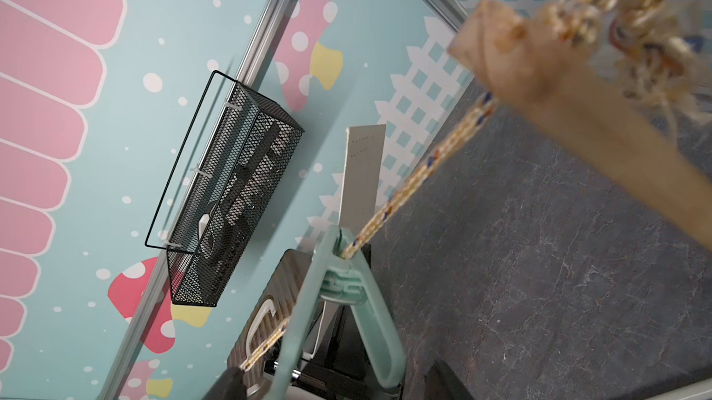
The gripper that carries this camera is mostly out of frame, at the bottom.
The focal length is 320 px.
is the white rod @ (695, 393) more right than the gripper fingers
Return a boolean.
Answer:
True
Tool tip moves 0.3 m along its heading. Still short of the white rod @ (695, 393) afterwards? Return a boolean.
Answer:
False
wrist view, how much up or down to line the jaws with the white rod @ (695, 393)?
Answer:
0.193 m down in the wrist view.
